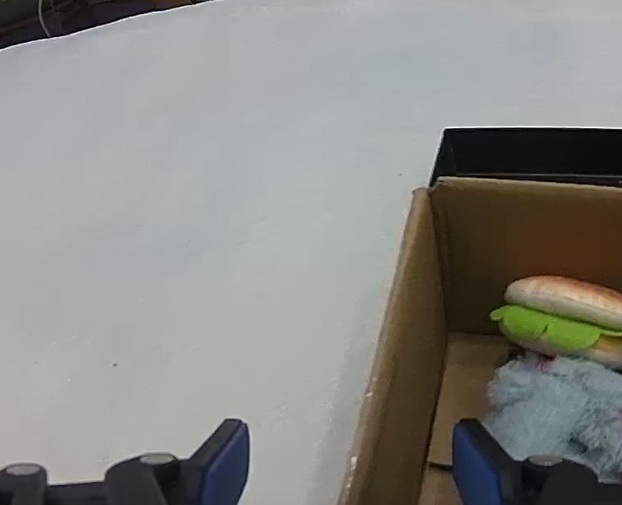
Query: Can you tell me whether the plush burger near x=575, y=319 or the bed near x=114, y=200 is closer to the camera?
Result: plush burger
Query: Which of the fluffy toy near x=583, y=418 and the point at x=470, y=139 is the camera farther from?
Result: point at x=470, y=139
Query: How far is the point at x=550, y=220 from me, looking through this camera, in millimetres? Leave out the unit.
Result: 218
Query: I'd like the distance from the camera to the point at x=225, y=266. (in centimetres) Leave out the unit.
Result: 38.5
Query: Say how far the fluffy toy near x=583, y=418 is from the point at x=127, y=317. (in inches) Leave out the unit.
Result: 11.4
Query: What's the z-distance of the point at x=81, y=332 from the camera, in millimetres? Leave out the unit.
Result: 382
